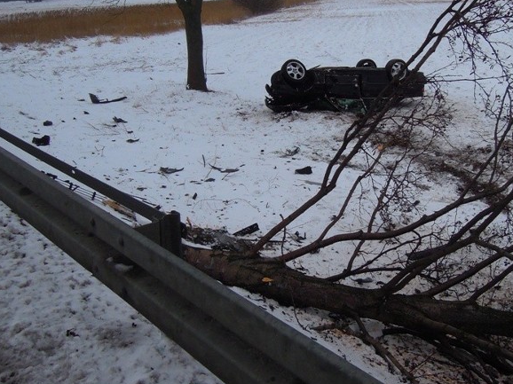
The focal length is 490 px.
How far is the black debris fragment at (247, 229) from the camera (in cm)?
519.5
